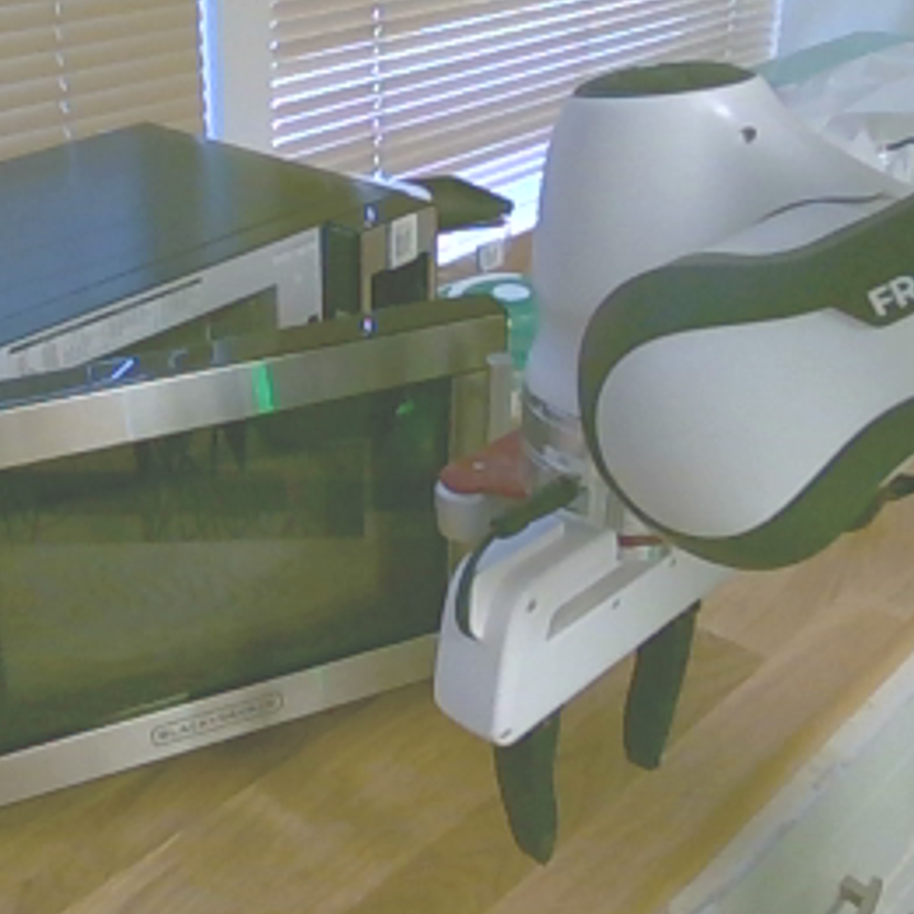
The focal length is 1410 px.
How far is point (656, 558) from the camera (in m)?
0.604
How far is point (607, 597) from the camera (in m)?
0.580
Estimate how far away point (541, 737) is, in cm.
58.5
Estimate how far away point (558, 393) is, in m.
0.551
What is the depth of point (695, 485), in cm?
41.5
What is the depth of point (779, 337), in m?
0.396
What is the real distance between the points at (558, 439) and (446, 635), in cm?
8.9
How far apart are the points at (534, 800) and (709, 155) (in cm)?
29.0
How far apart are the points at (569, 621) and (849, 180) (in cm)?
20.3
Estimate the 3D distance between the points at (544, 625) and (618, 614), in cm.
5.6
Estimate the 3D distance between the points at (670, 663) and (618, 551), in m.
0.114
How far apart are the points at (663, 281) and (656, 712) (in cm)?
31.7
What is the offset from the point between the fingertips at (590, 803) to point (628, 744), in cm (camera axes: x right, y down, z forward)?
2.4, -2.1, 2.6
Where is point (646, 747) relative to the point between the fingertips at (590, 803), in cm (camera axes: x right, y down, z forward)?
3.0, -2.1, 1.9
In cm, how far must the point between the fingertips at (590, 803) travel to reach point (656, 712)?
5.3
